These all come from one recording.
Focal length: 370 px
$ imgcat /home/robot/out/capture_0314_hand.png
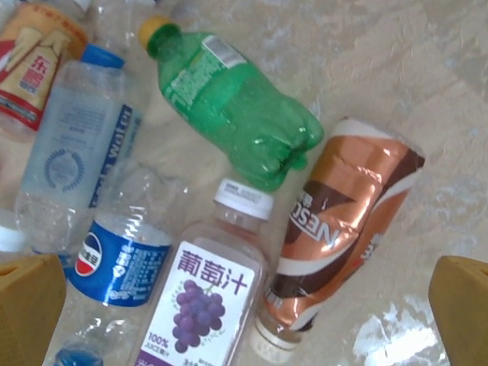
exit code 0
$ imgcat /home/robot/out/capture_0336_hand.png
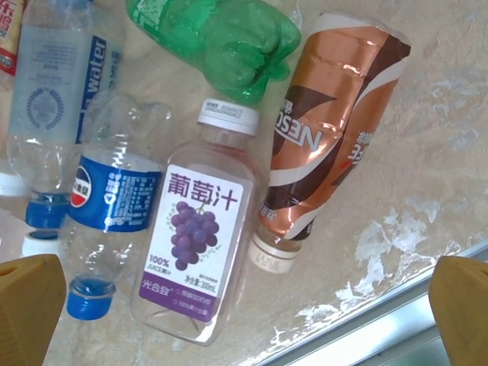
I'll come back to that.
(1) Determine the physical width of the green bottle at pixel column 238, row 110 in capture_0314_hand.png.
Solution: roughly 2.3 inches
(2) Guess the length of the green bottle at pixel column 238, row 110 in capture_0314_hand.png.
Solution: Roughly 6.3 inches at its longest.
